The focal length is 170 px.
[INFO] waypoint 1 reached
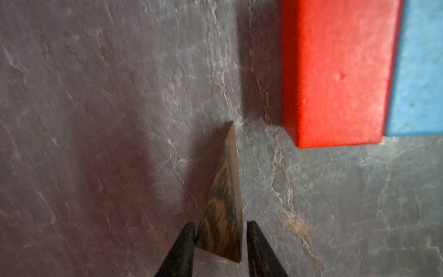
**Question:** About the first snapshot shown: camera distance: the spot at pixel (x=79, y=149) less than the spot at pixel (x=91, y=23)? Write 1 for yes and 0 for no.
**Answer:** 0

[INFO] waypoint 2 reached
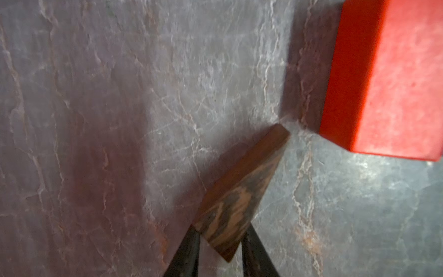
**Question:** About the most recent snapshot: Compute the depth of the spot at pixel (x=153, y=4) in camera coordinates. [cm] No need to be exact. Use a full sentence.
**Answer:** The spot at pixel (x=153, y=4) sits 9 cm from the camera.

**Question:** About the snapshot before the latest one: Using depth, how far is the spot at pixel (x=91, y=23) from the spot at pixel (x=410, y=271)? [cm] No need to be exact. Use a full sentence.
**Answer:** The estimated distance from the spot at pixel (x=410, y=271) to the spot at pixel (x=91, y=23) is 23 cm.

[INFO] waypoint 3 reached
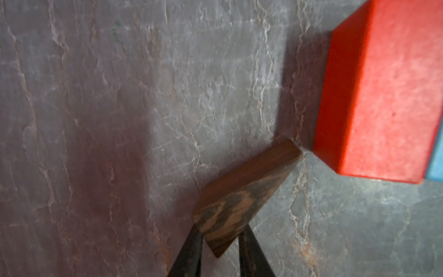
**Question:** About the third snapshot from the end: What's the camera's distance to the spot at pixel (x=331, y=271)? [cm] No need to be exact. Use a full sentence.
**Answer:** From the look of it, the spot at pixel (x=331, y=271) is 12 cm from the camera.

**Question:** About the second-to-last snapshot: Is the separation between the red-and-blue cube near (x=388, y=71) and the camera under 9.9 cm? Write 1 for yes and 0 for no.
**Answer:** 1

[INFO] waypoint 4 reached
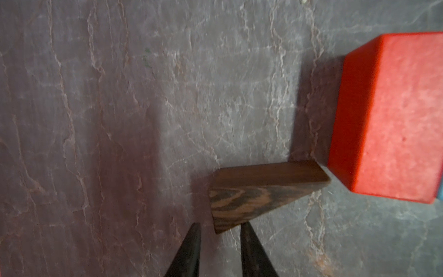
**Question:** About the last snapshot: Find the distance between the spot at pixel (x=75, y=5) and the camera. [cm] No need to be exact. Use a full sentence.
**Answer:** The spot at pixel (x=75, y=5) has a depth from the camera of 12 cm.

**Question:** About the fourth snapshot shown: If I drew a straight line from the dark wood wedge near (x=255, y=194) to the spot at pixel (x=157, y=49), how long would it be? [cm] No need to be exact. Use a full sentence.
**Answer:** Taking depth into account, the dark wood wedge near (x=255, y=194) and the spot at pixel (x=157, y=49) are 11 cm apart.

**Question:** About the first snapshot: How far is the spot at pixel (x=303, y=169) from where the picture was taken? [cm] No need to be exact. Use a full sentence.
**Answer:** The depth at the spot at pixel (x=303, y=169) is 10 cm.

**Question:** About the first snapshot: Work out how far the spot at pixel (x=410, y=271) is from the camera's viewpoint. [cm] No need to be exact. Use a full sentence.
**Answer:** The spot at pixel (x=410, y=271) has a depth from the camera of 11 cm.

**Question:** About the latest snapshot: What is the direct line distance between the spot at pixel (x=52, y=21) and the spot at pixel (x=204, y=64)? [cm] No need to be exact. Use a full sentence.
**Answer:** The estimated distance from the spot at pixel (x=204, y=64) to the spot at pixel (x=52, y=21) is 13 cm.

